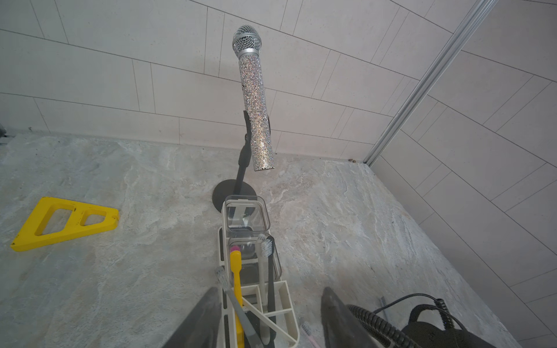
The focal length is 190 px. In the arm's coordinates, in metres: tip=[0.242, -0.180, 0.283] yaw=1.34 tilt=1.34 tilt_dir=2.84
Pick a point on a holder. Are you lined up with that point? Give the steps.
Holder: at (289, 297)
Spot straight below the gripper: below the image
Offset right in the image ≈ 0.076 m
Offset up in the image ≈ 0.063 m
Image right, in the arm's axes = (cos(yaw), sin(yaw)) = (cos(1.34), sin(1.34)) = (0.229, 0.973)
Image up, in the arm's axes = (-sin(yaw), cos(yaw)) = (-0.973, 0.229)
Move = offset right × image right + offset up × image up = 0.076 × (0.229, 0.973) + 0.063 × (-0.973, 0.229) = (-0.044, 0.088) m
Target = tip + move = (0.242, -0.180) + (-0.044, 0.088) = (0.198, -0.092) m
Length of the move = √((-0.044)² + 0.088²) = 0.098 m
Lined up (within 0.02 m)? 0.098 ≥ 0.02, so no
